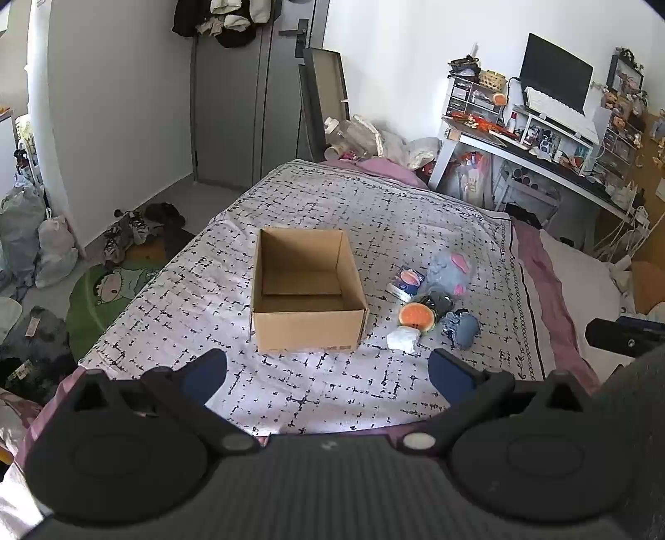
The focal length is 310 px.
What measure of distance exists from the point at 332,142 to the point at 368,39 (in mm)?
564

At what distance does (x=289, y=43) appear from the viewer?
1205 millimetres

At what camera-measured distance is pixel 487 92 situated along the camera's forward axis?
98.4 cm

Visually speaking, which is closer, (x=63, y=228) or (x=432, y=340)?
(x=432, y=340)

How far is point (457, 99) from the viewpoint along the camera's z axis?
1038 mm

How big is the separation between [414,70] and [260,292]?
1213mm

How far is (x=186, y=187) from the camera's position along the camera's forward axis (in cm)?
174.5

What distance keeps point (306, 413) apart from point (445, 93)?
4.031 ft

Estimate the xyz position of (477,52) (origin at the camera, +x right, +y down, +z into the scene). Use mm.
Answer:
(621, -939, 979)

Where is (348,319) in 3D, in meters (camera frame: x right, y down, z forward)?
(0.022, 0.066, 0.405)

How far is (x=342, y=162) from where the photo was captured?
1073mm

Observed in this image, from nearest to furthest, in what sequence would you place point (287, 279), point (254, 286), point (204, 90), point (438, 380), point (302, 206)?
1. point (438, 380)
2. point (254, 286)
3. point (287, 279)
4. point (302, 206)
5. point (204, 90)

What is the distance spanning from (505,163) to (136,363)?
1.492 m

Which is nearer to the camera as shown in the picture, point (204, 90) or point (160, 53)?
point (160, 53)

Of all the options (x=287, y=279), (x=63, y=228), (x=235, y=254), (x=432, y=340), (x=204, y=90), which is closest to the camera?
(x=432, y=340)

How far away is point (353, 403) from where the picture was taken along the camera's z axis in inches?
15.68

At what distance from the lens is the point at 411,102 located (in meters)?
1.235

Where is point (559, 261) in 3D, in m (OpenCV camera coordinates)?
(0.704, -0.031, 0.775)

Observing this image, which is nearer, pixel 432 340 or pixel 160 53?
pixel 432 340

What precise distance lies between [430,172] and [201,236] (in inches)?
35.81

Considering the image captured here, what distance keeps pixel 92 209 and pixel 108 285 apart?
399mm

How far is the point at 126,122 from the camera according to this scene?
1125 millimetres

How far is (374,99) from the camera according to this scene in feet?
4.201
